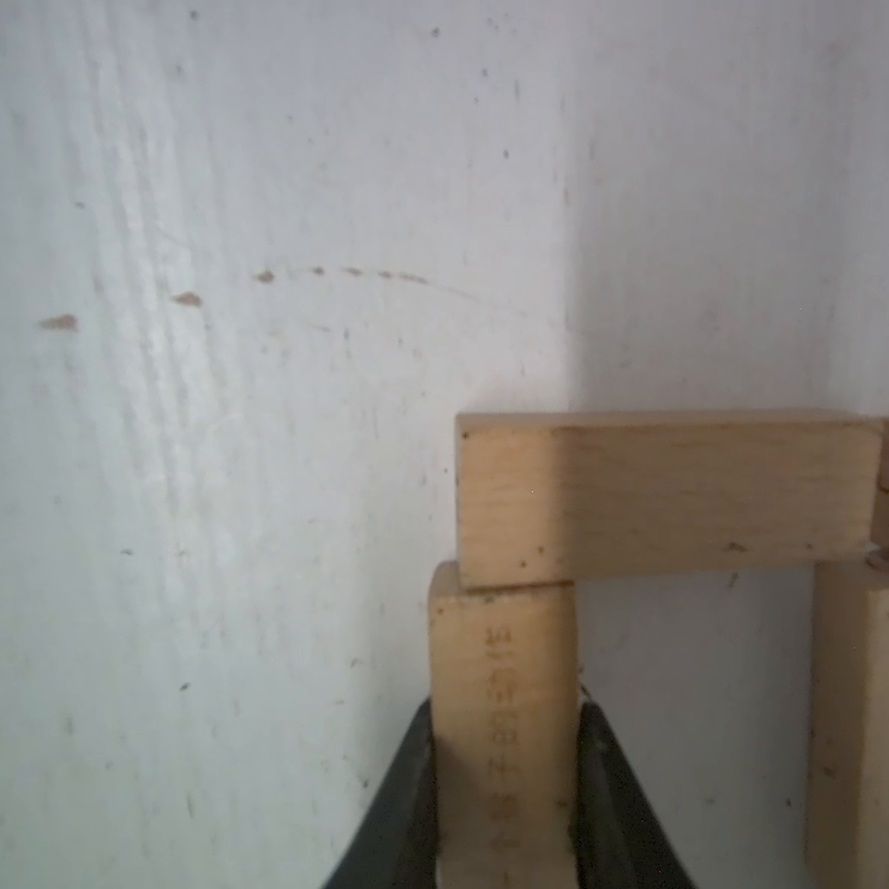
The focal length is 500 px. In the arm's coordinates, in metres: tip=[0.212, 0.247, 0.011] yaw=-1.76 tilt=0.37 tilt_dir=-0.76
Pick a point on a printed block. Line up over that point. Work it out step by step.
Printed block: pixel (504, 777)
Spot straight below the gripper: (503, 734)
Error right in the picture ≈ -0.002 m
Error up in the picture ≈ 0.002 m
Picture right, in the arm's axes = (cos(yaw), sin(yaw)) = (cos(-1.76), sin(-1.76)) = (-0.188, -0.982)
Picture up, in the arm's axes = (-sin(yaw), cos(yaw)) = (0.982, -0.188)
Move = error right × picture right + error up × picture up = -0.002 × (-0.188, -0.982) + 0.002 × (0.982, -0.188) = (0.002, 0.002) m
New position = tip + move = (0.212, 0.247) + (0.002, 0.002) = (0.214, 0.249) m
Distance to move = √(0.002² + 0.002²) = 0.003 m
Lined up to begin with (within 0.02 m)? 0.003 < 0.02, so yes
